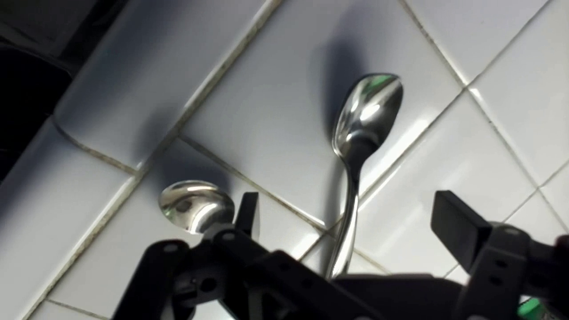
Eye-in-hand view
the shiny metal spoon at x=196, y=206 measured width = 28 mm
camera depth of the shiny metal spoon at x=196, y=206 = 148 mm
